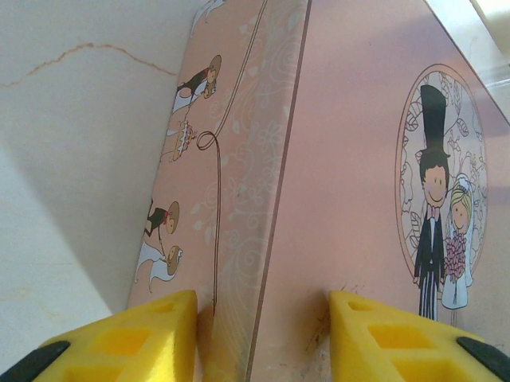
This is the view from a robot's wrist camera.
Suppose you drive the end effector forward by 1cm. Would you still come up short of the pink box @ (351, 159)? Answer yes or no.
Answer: Yes
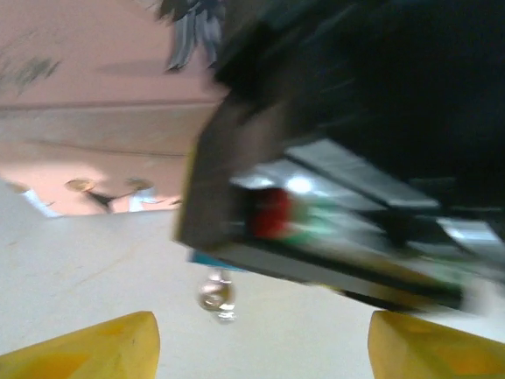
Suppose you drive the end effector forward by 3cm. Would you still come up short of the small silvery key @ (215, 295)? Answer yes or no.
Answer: Yes
